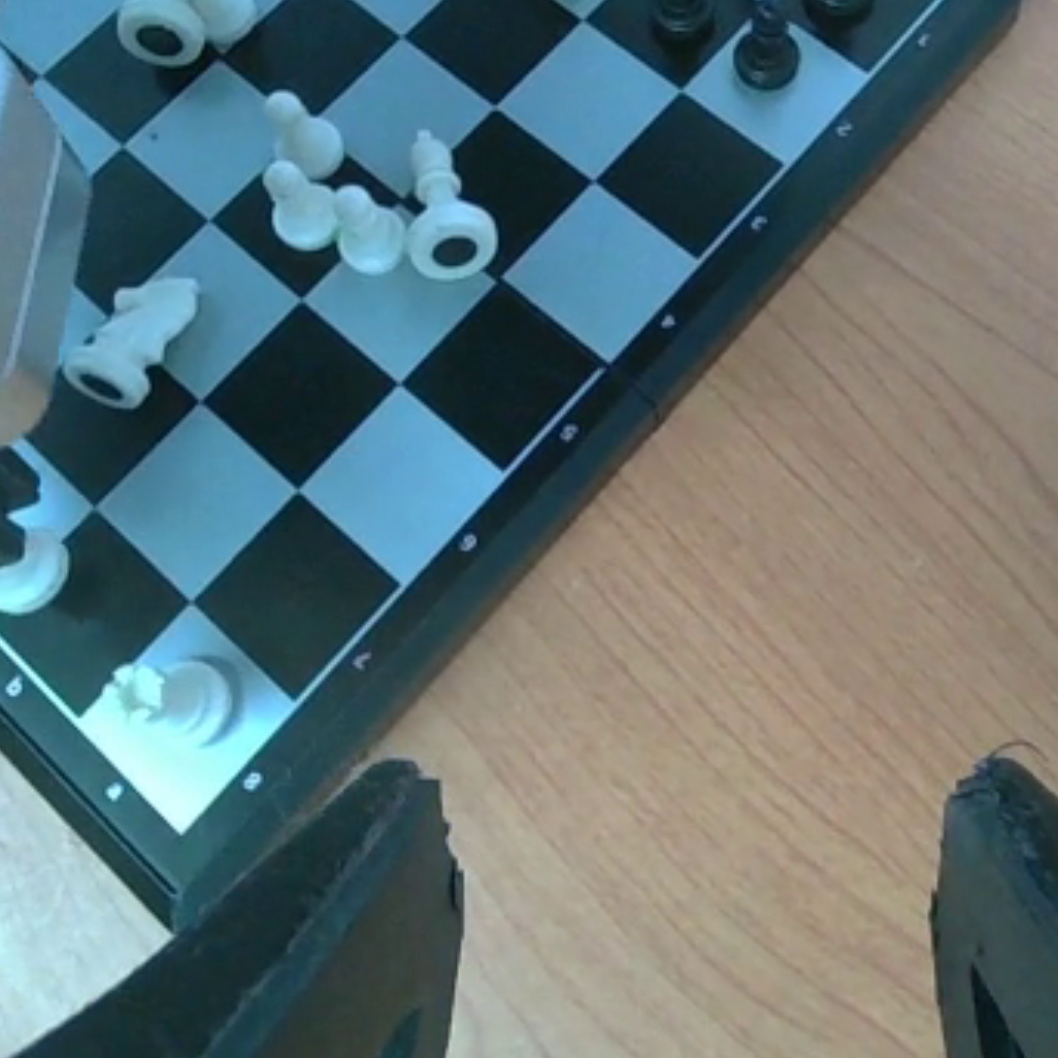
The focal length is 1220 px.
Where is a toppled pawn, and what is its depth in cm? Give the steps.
Location: (109, 366)
Edges: (95, 397), (164, 280)
Apparent size = √((164 - 95)² + (397 - 280)²) = 136 px
Real size ≈ 3.0 cm
Depth = focal length · real size / apparent size = 1220 · 3.0 / 136 = 26.9 cm
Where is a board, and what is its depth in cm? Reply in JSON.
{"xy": [357, 450], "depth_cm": 26.3}
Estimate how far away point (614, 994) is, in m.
0.241
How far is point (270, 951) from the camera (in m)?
0.060
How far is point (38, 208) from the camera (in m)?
0.135
